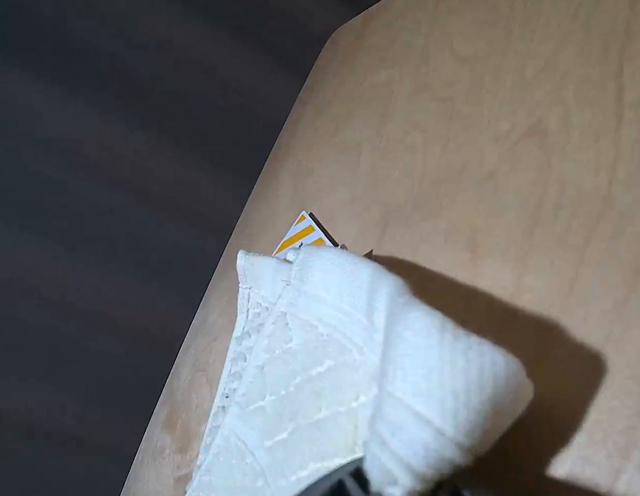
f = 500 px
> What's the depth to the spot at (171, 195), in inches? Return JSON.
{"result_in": 34.3}
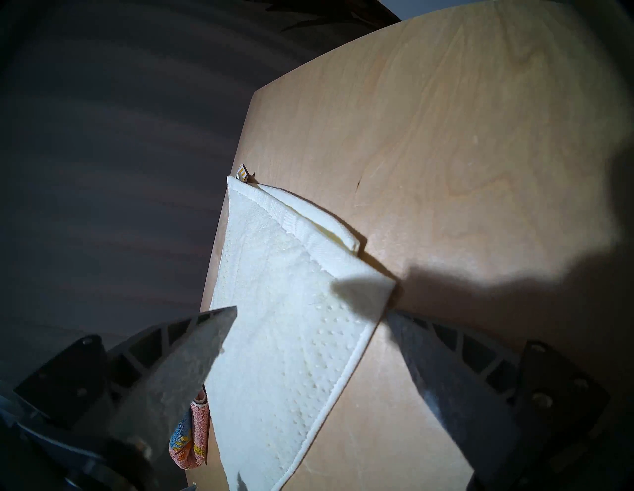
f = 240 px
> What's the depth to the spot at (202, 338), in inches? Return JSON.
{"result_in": 3.3}
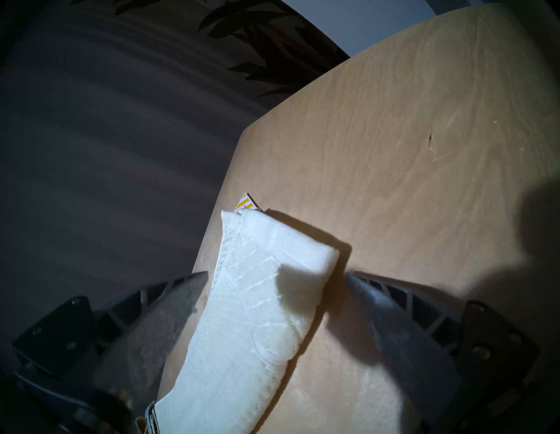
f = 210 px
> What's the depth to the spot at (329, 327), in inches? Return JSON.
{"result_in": 4.9}
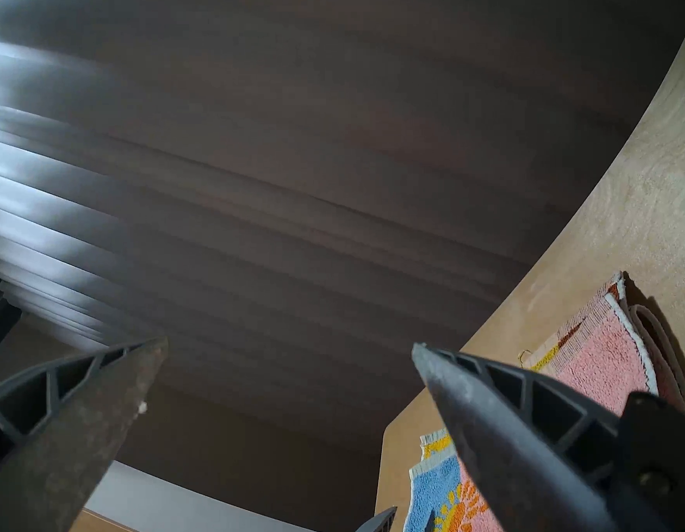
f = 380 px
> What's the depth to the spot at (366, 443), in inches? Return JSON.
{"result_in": 84.5}
